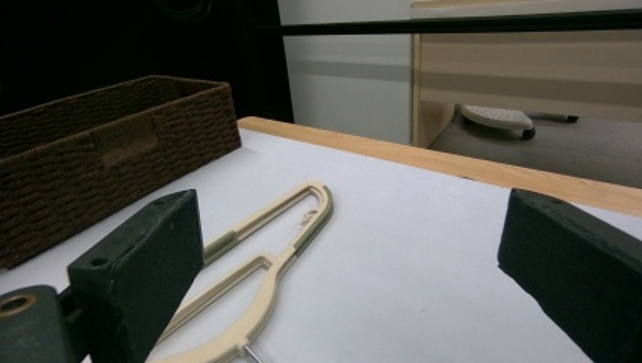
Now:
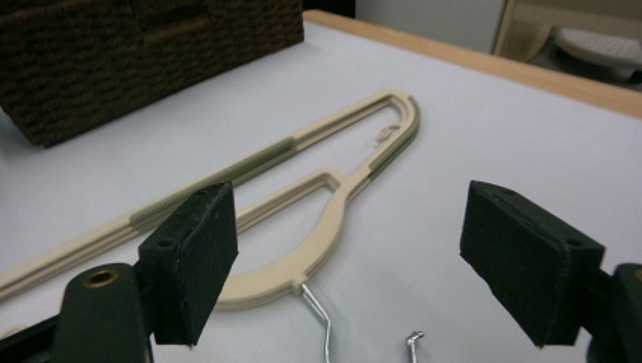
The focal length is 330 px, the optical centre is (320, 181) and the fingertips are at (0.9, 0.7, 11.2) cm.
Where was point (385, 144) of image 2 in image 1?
[306, 226]
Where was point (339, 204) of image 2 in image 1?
[273, 278]
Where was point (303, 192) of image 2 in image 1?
[244, 275]
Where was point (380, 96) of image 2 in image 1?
[302, 187]
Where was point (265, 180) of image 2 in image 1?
[213, 269]
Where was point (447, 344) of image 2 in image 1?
out of view
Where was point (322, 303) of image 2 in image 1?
[262, 360]
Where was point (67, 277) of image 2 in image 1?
out of view
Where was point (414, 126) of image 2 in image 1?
[328, 209]
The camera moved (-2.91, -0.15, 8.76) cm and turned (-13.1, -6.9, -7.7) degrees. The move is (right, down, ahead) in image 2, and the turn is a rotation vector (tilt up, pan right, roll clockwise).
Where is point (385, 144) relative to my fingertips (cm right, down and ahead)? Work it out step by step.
Same point in image 1: (306, 226)
Lens distortion: small
With the camera's turn undone = (306, 226) rotated by (13.1, 6.9, 7.7) degrees = (345, 151)
Shift in x = 345 - 385 = -40 px
Pixels from centre = 345 - 320 = 25 px
Depth = (focal length * move right - pixels from centre * move ahead) / shift = (330 * (-2.91) - 25 * 8.76) / (-40) = (-960.3 - 219) / (-40) = -1179.3 / (-40) = 29.5 cm
Right of the camera = (x - centre x) * depth / focal length = (385 - 320) * 29.5 / 330 = 5.8 cm
Down from the camera = (y - centre y) * depth / focal length = (144 - 181) * 29.5 / 330 = -3.3 cm
Offset = (right, down, depth) - fingertips = (5.8, -3.3, 29.5) - (0.9, 0.7, 11.2) = (4.9, -4.0, 18.3) cm
Between the fingers? no
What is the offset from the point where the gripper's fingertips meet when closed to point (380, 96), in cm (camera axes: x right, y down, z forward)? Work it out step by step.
Same point in image 1: (302, 187)
Lens distortion: small
With the camera's turn undone = (302, 187) rotated by (13.1, 6.9, 7.7) degrees = (346, 111)
Shift in x = 346 - 380 = -34 px
Pixels from centre = 346 - 320 = 26 px
Depth = (focal length * move right - pixels from centre * move ahead) / shift = (330 * (-2.91) - 26 * 8.76) / (-34) = (-960.3 - 227.76) / (-34) = -1188.06 / (-34) = 34.9 cm
Right of the camera = (x - centre x) * depth / focal length = (380 - 320) * 34.9 / 330 = 6.3 cm
Down from the camera = (y - centre y) * depth / focal length = (96 - 181) * 34.9 / 330 = -9.0 cm
Offset = (right, down, depth) - fingertips = (6.3, -9.0, 34.9) - (0.9, 0.7, 11.2) = (5.4, -9.7, 23.7) cm
Between the fingers? no
